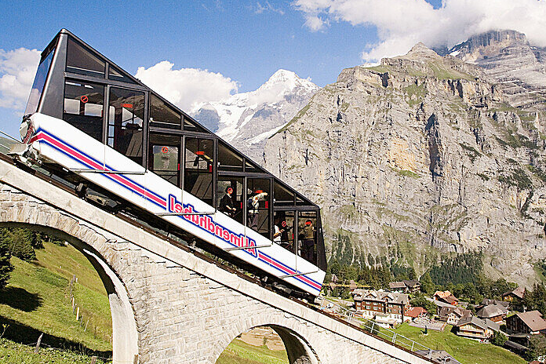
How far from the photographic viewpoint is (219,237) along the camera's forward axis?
14.8 metres

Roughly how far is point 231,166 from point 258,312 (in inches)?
219

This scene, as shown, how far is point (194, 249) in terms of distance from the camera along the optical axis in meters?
14.5

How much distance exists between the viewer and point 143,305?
13.1 m

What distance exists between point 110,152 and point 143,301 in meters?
4.65

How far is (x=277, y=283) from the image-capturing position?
58.1ft

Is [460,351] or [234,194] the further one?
[460,351]

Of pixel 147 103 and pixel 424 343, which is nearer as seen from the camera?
pixel 147 103

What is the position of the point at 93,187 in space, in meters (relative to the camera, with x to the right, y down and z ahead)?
(-5.43, 0.16, 12.89)

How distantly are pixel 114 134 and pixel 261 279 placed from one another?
26.2 ft

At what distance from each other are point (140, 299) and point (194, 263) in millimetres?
1994

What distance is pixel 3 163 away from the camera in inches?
442

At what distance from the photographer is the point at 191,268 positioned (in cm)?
1416

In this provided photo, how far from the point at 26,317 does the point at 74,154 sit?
11786mm

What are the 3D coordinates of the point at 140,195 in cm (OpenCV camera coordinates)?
(-407, 40, 1307)

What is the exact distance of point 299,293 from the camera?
1852 centimetres

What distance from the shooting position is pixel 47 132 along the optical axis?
11.2 m

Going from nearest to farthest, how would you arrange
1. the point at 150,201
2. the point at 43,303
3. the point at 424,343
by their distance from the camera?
the point at 150,201 < the point at 43,303 < the point at 424,343

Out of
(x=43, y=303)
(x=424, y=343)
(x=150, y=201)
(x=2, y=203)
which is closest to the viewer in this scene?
(x=2, y=203)

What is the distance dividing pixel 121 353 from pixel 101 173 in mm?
6067

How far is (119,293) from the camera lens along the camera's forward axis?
13.2 meters

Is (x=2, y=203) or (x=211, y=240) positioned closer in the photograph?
(x=2, y=203)

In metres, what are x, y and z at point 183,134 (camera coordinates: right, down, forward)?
(-3.00, -1.60, 13.99)
